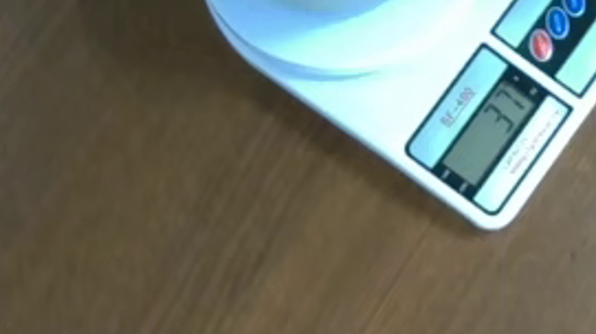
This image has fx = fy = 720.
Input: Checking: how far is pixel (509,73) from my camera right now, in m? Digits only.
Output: 0.344
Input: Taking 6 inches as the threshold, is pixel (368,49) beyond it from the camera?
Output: yes
